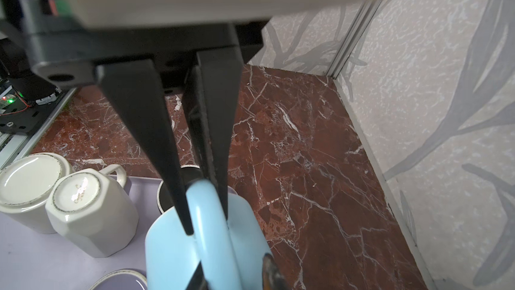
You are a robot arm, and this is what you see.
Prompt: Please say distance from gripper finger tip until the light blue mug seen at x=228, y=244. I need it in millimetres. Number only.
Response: 26

